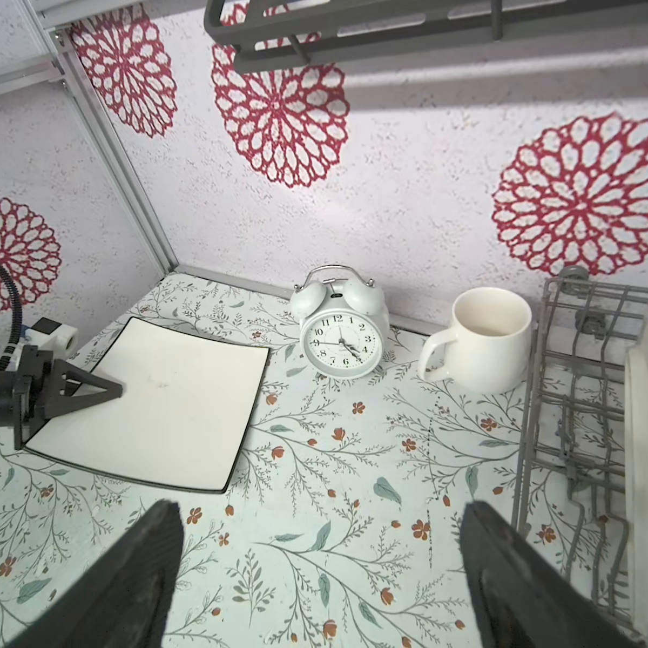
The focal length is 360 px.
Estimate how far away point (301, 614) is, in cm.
31.4
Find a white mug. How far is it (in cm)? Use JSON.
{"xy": [486, 341], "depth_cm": 37.6}
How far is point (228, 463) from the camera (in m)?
0.429
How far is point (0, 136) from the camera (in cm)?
54.8
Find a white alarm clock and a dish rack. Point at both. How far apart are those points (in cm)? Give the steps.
White alarm clock: pixel (338, 309), depth: about 41.0 cm
Dish rack: pixel (591, 318), depth: about 42.8 cm
Difference in the image plane: about 29.9 cm
Depth difference = 42.8 - 41.0 = 1.8 cm
Straight-line distance = sqrt(difference in the image plane^2 + depth difference^2) = sqrt(29.9^2 + 1.8^2) = 30.0 cm
